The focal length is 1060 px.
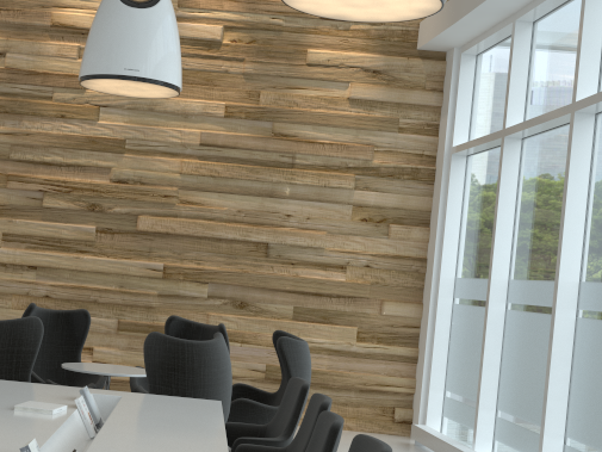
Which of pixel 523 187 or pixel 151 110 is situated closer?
pixel 523 187

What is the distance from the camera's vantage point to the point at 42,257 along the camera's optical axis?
38.3 ft

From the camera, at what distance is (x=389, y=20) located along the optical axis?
6058mm

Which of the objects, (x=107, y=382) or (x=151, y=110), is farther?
(x=151, y=110)

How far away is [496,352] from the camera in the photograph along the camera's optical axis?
10.1 metres

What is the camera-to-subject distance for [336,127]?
469 inches

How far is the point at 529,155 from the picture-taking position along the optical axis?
9.93 m

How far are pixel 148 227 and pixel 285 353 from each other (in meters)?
3.62

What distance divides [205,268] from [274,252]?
0.79 m

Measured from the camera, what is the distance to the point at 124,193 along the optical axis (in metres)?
11.7

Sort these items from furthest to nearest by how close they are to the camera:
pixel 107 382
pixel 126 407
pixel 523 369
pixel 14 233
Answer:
1. pixel 14 233
2. pixel 523 369
3. pixel 107 382
4. pixel 126 407

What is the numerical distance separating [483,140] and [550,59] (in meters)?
1.26

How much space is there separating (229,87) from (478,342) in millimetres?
3922

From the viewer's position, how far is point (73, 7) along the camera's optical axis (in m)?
11.8

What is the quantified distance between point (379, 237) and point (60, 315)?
374 cm

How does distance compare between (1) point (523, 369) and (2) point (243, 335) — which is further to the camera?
(2) point (243, 335)

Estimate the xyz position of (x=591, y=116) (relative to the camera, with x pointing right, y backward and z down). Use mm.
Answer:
(2264, -8604, -852)

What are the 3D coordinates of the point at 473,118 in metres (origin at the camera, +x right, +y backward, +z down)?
(1.83, -11.61, -1.14)

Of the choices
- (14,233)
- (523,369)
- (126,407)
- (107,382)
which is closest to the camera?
(126,407)

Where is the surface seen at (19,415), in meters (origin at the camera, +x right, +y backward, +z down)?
(-1.48, -5.44, 1.00)

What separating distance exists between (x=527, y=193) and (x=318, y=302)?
2.93 m

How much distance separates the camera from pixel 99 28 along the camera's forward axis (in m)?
8.69

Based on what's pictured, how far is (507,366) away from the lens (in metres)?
9.88
